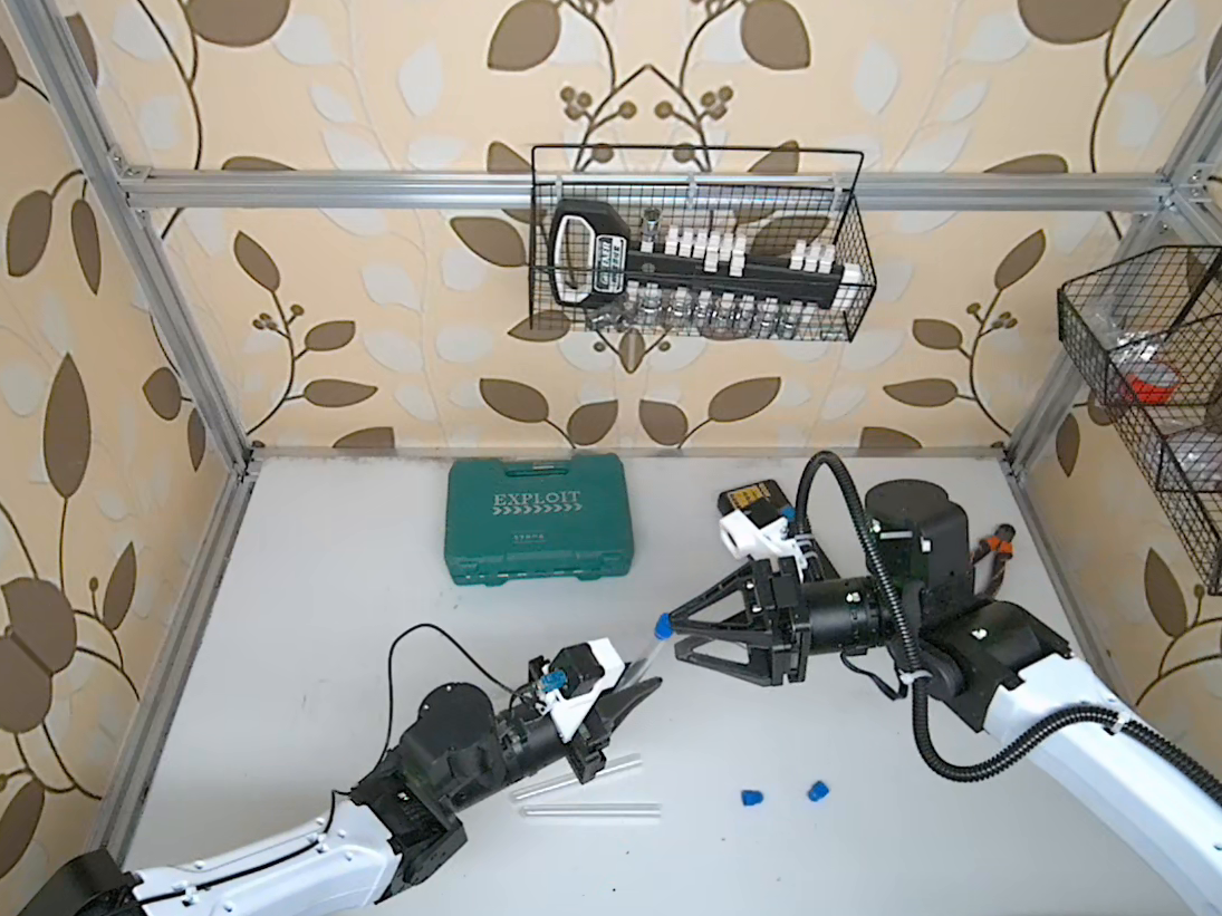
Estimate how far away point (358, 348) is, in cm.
112.3
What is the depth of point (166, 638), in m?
1.087
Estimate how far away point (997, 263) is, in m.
1.024
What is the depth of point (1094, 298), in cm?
87.0
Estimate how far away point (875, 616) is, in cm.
61.7
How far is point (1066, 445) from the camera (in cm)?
117.4
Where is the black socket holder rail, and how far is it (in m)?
(592, 261), 0.863 m
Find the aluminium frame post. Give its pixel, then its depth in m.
(164, 266), 1.020 m
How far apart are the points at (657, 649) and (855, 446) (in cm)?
72.7
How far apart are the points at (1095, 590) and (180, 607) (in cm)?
124.7
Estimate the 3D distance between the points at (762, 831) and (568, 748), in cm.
32.4
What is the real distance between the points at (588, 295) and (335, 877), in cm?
63.0
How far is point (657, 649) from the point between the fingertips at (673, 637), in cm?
1.8
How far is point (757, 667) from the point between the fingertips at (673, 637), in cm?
7.2
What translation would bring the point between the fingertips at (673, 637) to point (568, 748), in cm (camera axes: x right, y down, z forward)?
-8.5, 9.3, 1.7
